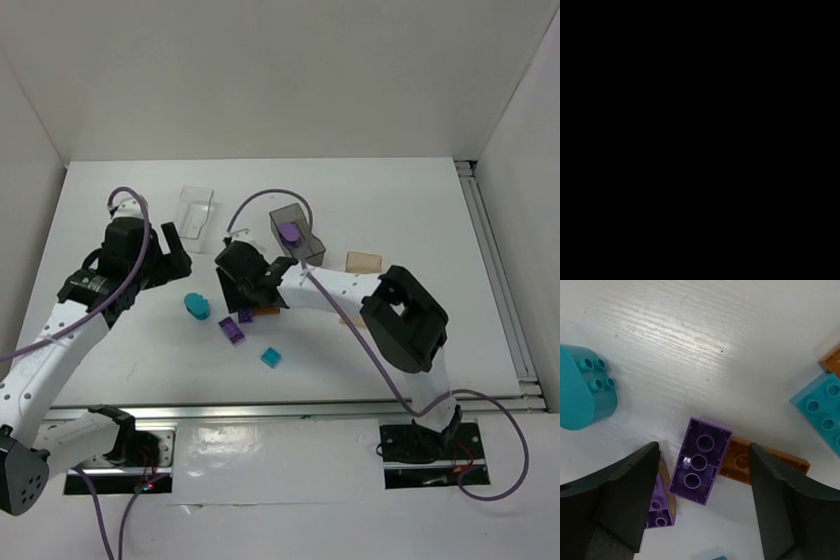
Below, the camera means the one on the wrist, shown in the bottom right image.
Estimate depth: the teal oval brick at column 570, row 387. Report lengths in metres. About 0.161 m
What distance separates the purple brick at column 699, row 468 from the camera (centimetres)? About 16.9 cm
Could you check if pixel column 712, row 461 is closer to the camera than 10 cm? Nope
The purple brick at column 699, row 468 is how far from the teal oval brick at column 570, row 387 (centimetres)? About 10.6 cm
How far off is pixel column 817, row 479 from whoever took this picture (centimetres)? About 17.9 cm
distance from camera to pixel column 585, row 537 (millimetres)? About 69 mm
